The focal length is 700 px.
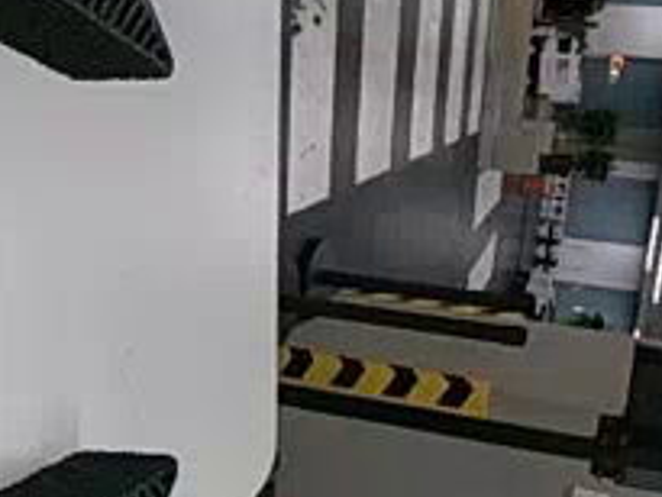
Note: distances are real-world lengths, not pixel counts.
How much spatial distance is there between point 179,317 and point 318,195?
7.606 feet

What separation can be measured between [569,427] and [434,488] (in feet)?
1.722

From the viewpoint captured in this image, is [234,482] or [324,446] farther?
[324,446]

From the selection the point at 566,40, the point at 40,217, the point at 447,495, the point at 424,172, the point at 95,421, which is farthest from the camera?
the point at 566,40

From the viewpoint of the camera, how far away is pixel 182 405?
0.522m

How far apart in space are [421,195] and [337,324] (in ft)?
6.616

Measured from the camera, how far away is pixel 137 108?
1.416 ft

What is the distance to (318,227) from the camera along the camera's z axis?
9.382 ft

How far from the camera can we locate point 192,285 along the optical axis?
1.683 feet

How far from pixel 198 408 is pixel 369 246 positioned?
302.3 centimetres

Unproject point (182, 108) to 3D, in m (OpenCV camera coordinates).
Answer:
(-0.094, -0.091, 0.474)

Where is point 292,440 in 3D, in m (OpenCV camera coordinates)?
(-0.134, 0.694, 2.555)

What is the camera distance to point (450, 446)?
2353 millimetres

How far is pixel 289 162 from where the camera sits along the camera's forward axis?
8.196ft

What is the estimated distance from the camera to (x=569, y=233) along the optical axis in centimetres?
1450.3

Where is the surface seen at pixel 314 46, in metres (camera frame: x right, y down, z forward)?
(-0.051, -0.725, 2.564)

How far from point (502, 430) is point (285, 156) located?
133.9 centimetres

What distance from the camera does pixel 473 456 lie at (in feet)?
7.647

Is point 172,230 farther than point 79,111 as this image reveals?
Yes

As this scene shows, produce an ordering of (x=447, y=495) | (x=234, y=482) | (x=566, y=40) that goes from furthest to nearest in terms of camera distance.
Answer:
(x=566, y=40), (x=447, y=495), (x=234, y=482)

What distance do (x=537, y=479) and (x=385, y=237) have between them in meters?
1.823

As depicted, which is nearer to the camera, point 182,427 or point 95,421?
point 95,421

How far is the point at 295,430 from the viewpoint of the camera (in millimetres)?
2543
